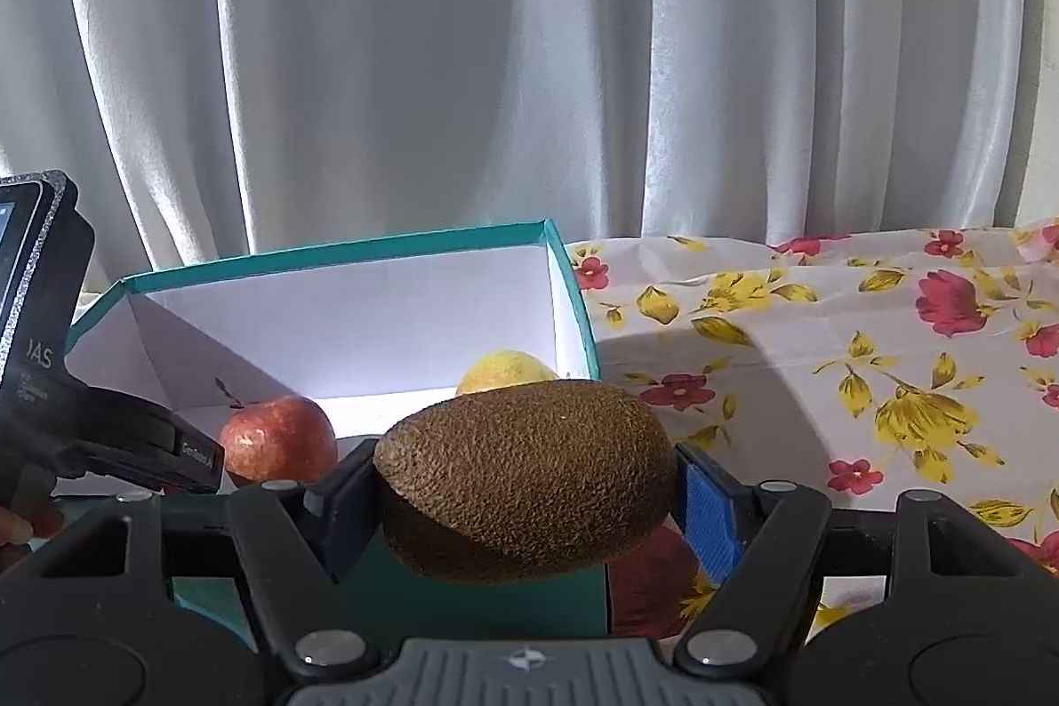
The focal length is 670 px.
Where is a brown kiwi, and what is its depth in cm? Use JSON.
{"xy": [525, 477], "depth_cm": 11.4}
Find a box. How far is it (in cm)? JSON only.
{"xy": [375, 252], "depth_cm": 38.2}
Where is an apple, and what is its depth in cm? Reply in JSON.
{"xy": [276, 439], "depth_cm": 31.0}
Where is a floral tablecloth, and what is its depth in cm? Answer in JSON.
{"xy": [917, 372], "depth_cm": 38.5}
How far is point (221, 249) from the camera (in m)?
0.543
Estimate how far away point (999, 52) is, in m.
0.477
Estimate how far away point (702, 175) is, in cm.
54.7
